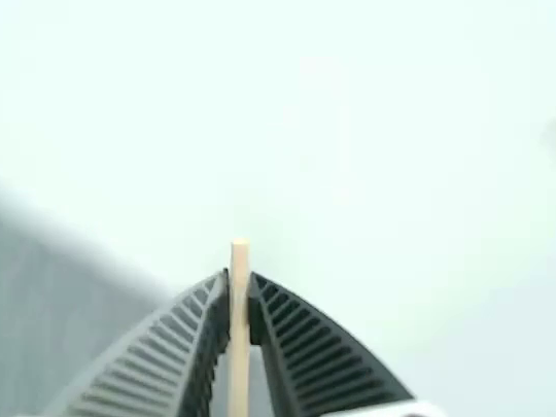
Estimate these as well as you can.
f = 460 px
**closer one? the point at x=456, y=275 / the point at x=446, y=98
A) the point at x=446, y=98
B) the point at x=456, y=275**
A

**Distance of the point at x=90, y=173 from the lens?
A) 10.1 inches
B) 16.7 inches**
B

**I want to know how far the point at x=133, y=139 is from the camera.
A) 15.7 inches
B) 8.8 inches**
A

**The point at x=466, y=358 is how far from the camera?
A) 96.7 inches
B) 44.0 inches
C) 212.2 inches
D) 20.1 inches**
D

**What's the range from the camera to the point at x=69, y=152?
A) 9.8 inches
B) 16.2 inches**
B

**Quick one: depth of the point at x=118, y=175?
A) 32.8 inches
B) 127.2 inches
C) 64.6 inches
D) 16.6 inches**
D

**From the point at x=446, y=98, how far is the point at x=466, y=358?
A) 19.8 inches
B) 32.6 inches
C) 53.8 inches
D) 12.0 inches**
D

